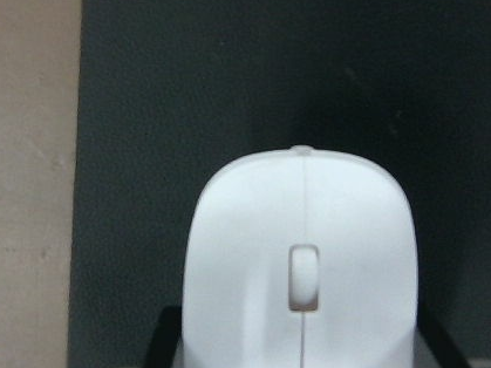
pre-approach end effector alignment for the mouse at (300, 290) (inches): 0.0 right / 0.9 up
